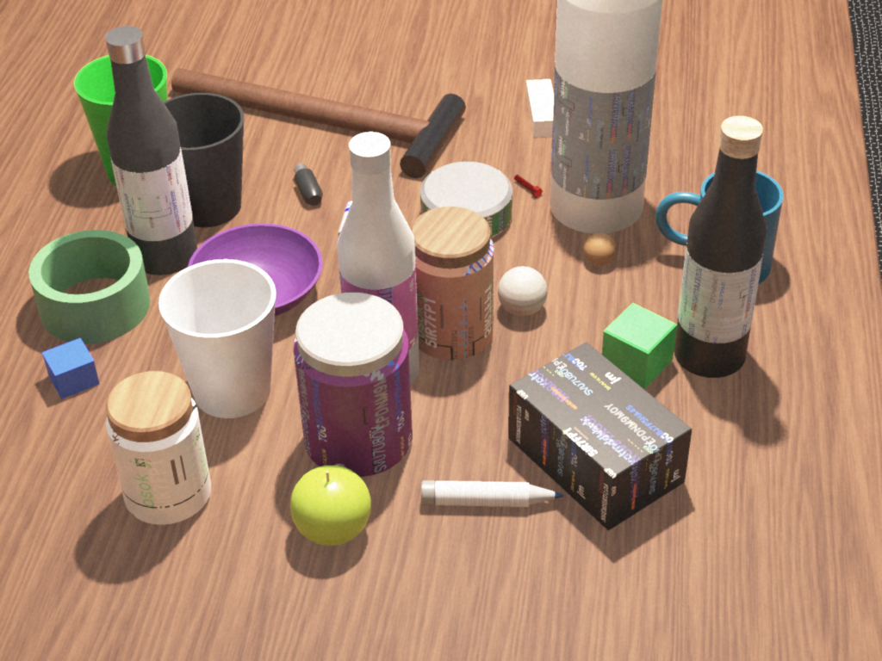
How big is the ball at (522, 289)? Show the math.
True size ≈ 4.2 cm
Edge pixels: (522, 267), (522, 316)
Size in pixels = 316 - 267 = 49 px
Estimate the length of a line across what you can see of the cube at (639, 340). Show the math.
True size ≈ 5.8 cm
Edge pixels: (616, 320), (668, 364)
Size in pixels = √((668 - 616)² + (364 - 320)²) = 68 px
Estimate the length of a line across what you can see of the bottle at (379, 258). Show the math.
True size ≈ 5.9 cm
Edge pixels: (338, 262), (414, 256)
Size in pixels = √((414 - 338)² + (262 - 256)²) = 76 px
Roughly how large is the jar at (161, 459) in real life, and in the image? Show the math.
True size ≈ 11.8 cm
Edge pixels: (140, 372), (177, 521)
Size in pixels = √((177 - 140)² + (521 - 372)²) = 154 px
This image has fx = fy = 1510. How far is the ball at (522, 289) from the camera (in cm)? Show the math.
Depth = focal length × true size / size in pixels = 1510 × 4.2 / 49 = 129.4 cm
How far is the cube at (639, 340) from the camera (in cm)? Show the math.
Depth = focal length × true size / size in pixels = 1510 × 5.8 / 68 = 128.8 cm
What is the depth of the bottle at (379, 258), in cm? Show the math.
Depth = focal length × true size / size in pixels = 1510 × 5.9 / 76 = 117.2 cm
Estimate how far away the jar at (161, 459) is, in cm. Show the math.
Depth = focal length × true size / size in pixels = 1510 × 11.8 / 154 = 115.7 cm
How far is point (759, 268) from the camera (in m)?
1.191
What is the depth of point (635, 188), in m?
1.370
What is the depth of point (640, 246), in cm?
137.7
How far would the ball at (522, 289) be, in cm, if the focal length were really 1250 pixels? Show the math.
Depth = focal length × true size / size in pixels = 1250 × 4.2 / 49 = 107.1 cm
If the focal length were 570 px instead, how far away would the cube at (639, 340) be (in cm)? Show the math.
Depth = focal length × true size / size in pixels = 570 × 5.8 / 68 = 48.6 cm
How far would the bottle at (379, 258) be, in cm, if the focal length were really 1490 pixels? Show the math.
Depth = focal length × true size / size in pixels = 1490 × 5.9 / 76 = 115.7 cm
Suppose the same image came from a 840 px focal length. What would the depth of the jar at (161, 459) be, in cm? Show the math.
Depth = focal length × true size / size in pixels = 840 × 11.8 / 154 = 64.4 cm
